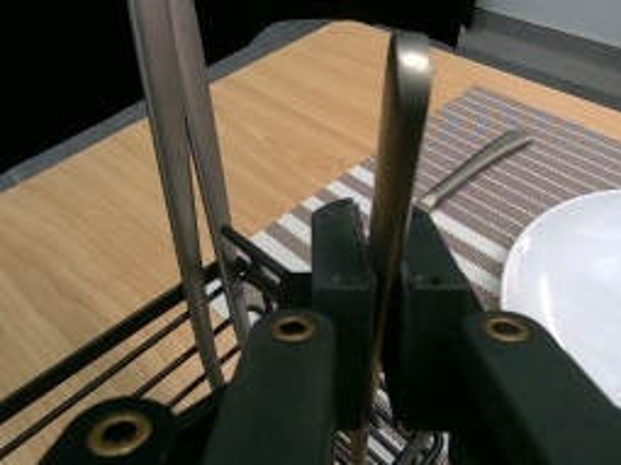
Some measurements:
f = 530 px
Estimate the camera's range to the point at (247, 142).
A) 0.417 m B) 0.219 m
A
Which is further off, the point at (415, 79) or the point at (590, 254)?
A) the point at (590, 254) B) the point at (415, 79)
A
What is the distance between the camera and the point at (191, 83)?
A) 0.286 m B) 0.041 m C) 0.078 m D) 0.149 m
D
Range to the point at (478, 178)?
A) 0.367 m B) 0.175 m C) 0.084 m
A
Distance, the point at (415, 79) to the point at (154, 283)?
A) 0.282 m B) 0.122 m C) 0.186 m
A
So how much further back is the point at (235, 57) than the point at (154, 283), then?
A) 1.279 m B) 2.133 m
A
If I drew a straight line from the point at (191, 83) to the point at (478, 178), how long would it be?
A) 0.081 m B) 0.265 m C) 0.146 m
B
